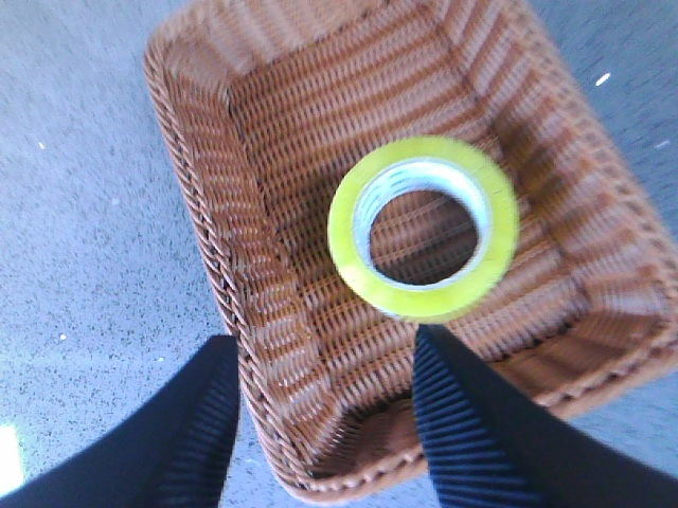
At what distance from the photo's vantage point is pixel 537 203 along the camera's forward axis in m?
0.339

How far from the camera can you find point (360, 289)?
0.307 meters

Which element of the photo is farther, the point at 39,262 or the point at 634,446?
the point at 39,262

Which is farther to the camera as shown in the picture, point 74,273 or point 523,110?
point 74,273

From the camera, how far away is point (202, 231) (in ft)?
1.100

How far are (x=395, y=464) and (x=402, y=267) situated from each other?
127mm

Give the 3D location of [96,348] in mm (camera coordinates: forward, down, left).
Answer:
(407, 92, 189)

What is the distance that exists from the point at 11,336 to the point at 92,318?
7.5 centimetres

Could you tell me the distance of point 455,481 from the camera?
0.089 meters

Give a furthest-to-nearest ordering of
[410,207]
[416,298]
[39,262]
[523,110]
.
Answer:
[39,262] → [410,207] → [523,110] → [416,298]

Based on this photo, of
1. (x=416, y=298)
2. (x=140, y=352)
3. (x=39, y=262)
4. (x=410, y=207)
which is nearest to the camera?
(x=416, y=298)

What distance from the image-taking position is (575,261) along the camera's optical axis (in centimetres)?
32.3

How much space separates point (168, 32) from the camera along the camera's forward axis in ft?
1.224

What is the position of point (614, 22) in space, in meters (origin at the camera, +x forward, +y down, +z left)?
(0.379, -0.151, -0.199)

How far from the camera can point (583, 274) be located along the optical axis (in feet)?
1.052

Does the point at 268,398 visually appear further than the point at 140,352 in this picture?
No

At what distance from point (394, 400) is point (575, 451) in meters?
0.279

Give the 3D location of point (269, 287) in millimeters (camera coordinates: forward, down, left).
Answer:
(350, 38, 47)

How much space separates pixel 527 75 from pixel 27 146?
0.418 metres

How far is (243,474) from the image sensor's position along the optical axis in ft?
1.187

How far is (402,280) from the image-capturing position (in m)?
0.355

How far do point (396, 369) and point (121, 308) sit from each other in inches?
8.73

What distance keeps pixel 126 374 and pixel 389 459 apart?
0.730 ft
